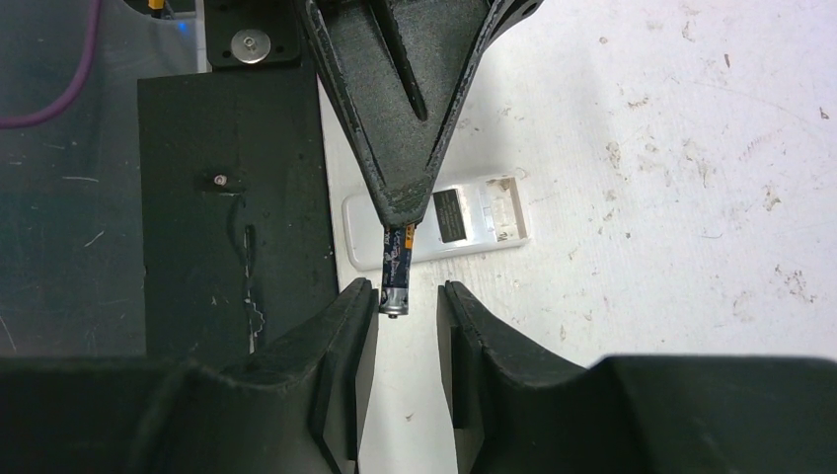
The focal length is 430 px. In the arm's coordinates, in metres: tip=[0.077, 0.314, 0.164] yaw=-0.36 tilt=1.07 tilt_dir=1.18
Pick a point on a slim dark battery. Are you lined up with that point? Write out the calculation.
Slim dark battery: at (396, 236)
Going straight down, the gripper lands at: (406, 288)
Gap right in the image ≈ -0.004 m
Gap up in the image ≈ 0.016 m
Image right, in the arm's axes = (cos(yaw), sin(yaw)) = (cos(-0.36), sin(-0.36)) = (0.936, -0.352)
Image up, in the arm's axes = (-sin(yaw), cos(yaw)) = (0.352, 0.936)
Move = gap right × image right + gap up × image up = -0.004 × (0.936, -0.352) + 0.016 × (0.352, 0.936) = (0.002, 0.016) m
Goal = tip + move = (0.077, 0.314) + (0.002, 0.016) = (0.079, 0.330) m
Distance to move = √(0.002² + 0.016²) = 0.016 m
Lined up (within 0.02 m)? 0.016 < 0.02, so yes
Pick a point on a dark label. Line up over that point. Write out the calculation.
Dark label: at (445, 197)
Going straight down, the gripper lands at: (406, 288)
Gap right in the image ≈ 0.033 m
Gap up in the image ≈ 0.076 m
Image right, in the arm's axes = (cos(yaw), sin(yaw)) = (cos(-0.36), sin(-0.36)) = (0.936, -0.352)
Image up, in the arm's axes = (-sin(yaw), cos(yaw)) = (0.352, 0.936)
Move = gap right × image right + gap up × image up = 0.033 × (0.936, -0.352) + 0.076 × (0.352, 0.936) = (0.058, 0.060) m
Goal = tip + move = (0.077, 0.314) + (0.058, 0.060) = (0.135, 0.374) m
Distance to move = √(0.058² + 0.060²) = 0.083 m
Already lined up (within 0.02 m)? 0.083 ≥ 0.02, so no
